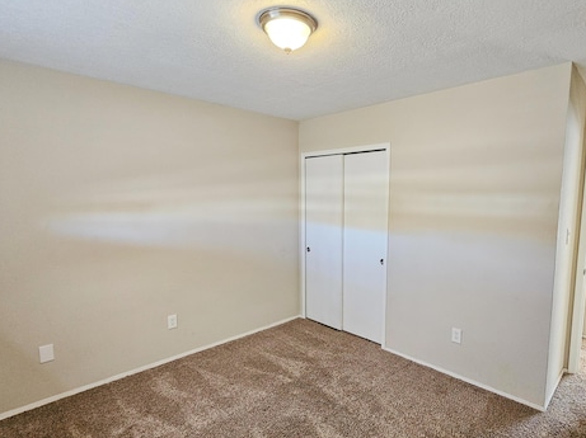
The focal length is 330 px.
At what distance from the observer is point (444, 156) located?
2646 mm

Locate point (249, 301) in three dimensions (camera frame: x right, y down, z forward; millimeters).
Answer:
(-447, 920, 3691)

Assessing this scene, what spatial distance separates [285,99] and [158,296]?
212cm

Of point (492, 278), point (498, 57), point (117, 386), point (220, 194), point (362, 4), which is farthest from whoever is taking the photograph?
point (220, 194)

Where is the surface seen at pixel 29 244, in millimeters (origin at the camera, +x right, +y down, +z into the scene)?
(-1785, 184, 2525)

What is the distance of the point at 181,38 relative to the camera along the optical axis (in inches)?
78.6

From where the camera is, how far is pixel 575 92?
2.09m

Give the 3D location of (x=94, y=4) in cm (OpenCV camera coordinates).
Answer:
(-90, -100, 170)

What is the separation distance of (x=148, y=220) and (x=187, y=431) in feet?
5.51

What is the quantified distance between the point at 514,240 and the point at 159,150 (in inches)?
117

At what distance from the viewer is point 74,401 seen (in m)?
2.59

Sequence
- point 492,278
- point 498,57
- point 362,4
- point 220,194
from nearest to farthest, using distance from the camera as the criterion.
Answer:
point 362,4 → point 498,57 → point 492,278 → point 220,194

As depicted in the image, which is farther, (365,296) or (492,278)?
(365,296)

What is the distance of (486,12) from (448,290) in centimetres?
201

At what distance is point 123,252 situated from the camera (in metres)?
2.90

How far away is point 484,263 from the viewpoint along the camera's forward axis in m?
2.40

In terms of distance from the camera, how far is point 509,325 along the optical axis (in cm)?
226

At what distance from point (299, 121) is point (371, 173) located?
1.24 metres

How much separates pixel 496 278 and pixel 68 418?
10.5 feet

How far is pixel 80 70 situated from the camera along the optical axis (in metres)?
2.58

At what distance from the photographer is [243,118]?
3.56 meters

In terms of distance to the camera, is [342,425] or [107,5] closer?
[107,5]

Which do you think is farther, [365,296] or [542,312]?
[365,296]
